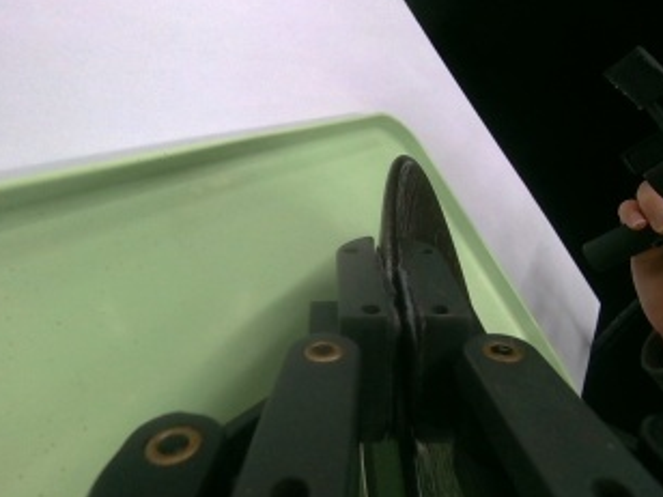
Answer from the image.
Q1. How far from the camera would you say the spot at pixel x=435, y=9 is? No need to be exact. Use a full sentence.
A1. The spot at pixel x=435, y=9 is at a depth of 119 centimetres.

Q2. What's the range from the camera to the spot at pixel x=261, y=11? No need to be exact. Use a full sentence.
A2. The camera sees the spot at pixel x=261, y=11 at a depth of 29 centimetres.

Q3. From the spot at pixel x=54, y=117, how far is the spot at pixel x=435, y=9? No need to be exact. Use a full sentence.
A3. The 3D distance between the spot at pixel x=54, y=117 and the spot at pixel x=435, y=9 comes to 123 centimetres.

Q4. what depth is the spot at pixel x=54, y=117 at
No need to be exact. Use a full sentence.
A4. From the lens, the spot at pixel x=54, y=117 is about 16 centimetres away.

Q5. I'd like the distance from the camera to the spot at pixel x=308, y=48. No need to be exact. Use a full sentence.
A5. The spot at pixel x=308, y=48 appears at a camera distance of 32 centimetres.

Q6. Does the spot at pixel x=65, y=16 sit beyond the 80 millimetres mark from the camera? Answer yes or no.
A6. yes

